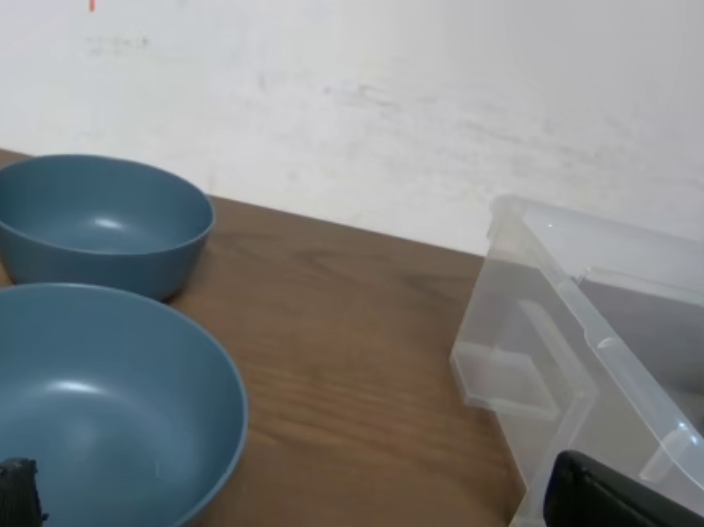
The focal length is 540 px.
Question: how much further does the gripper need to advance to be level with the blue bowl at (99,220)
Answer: approx. 38.6 cm

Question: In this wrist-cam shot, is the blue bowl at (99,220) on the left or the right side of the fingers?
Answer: left

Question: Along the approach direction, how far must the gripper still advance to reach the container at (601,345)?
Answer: approx. 13.8 cm

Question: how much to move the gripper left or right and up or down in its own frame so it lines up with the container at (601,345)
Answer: 14.7 cm right, 5.5 cm down

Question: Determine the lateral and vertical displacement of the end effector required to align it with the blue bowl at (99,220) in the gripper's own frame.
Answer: 16.4 cm left, 7.6 cm down

